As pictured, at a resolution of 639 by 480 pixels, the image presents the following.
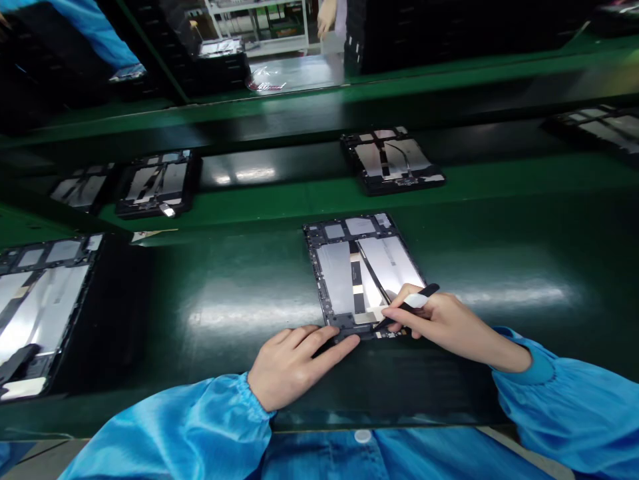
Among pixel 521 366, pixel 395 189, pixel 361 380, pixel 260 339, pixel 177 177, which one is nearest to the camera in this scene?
pixel 521 366

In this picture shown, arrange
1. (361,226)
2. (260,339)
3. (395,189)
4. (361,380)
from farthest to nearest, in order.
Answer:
1. (395,189)
2. (361,226)
3. (260,339)
4. (361,380)

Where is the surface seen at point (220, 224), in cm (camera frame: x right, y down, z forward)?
(-20.1, -4.0, 41.8)

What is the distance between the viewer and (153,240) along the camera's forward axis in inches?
15.76

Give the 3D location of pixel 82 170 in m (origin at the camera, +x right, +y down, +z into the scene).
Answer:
(-0.637, -0.248, 0.536)

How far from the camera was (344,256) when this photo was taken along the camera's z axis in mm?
335

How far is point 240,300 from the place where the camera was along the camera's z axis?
32.9 cm

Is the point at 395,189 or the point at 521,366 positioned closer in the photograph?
the point at 521,366

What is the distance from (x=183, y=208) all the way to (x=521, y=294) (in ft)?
2.03

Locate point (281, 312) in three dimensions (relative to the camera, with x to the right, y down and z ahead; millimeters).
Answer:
(-58, 147, 317)

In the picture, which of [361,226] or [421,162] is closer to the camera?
[361,226]

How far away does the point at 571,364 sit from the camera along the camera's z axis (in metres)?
0.21

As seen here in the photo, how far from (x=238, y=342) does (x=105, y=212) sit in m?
0.47

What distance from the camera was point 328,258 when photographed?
33.5 centimetres

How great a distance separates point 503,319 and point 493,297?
4.0 centimetres

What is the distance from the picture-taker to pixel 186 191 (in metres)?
0.46

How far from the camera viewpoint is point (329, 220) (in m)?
0.38

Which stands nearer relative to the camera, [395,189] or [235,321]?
[235,321]

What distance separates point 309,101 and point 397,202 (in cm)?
71.6

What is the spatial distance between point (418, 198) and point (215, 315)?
0.46 metres

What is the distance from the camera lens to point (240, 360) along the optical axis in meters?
0.28

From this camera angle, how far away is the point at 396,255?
1.093 ft

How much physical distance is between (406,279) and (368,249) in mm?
79
